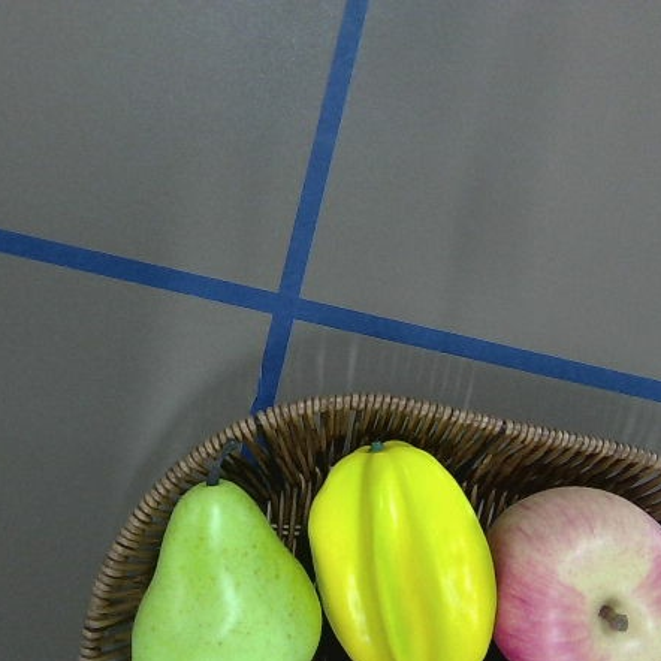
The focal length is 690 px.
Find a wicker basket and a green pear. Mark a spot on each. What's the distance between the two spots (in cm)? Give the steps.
Wicker basket: at (501, 459), depth ≈ 30.5 cm
Green pear: at (226, 631), depth ≈ 25.3 cm
Difference in the image plane ≈ 12.9 cm
Depth difference = 30.5 − 25.3 = 5.2 cm
Total distance = √(difference in the image plane² + depth difference²) = √(12.9² + 5.2²) = 13.9 cm
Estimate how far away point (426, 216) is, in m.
0.323
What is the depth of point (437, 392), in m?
0.328
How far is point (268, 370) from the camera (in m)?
0.322
